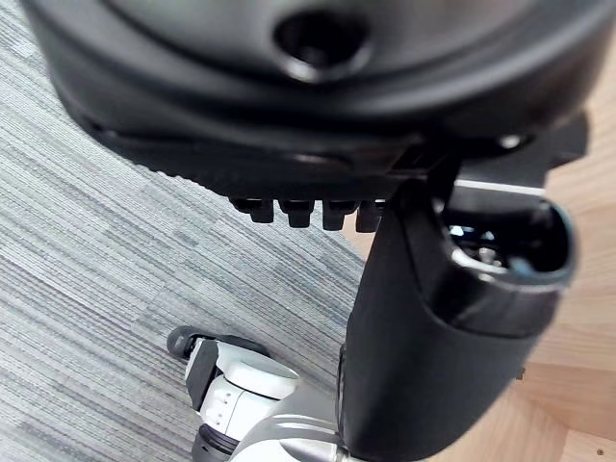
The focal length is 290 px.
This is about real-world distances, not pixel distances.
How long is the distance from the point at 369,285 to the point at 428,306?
0.024 m

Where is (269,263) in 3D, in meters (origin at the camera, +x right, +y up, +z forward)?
(-0.107, -0.033, 0.611)

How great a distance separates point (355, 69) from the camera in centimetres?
4.2

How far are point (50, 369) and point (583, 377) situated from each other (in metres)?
0.821

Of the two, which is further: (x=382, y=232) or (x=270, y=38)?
(x=382, y=232)

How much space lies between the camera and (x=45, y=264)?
1.600ft

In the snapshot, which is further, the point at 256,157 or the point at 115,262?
the point at 115,262

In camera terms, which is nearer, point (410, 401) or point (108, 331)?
point (410, 401)

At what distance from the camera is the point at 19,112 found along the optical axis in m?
0.509

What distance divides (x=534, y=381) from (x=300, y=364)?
1.407ft

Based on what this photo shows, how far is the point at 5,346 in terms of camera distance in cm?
45.1

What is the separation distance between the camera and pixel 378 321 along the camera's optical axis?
64 millimetres

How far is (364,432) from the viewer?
0.240 ft

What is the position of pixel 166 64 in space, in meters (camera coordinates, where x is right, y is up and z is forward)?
(-0.022, 0.026, 0.040)

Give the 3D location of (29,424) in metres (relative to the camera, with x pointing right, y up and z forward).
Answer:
(-0.466, -0.283, 0.445)

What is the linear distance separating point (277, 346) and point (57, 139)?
571 mm

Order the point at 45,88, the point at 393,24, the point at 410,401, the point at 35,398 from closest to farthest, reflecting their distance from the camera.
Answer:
the point at 393,24 → the point at 410,401 → the point at 35,398 → the point at 45,88

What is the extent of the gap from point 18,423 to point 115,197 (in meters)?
0.399

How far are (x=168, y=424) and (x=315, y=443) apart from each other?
496 mm

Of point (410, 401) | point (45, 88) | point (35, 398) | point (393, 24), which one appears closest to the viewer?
point (393, 24)

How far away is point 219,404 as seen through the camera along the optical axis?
26.6cm

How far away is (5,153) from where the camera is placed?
0.492 metres

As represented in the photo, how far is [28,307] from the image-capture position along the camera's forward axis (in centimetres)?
47.0
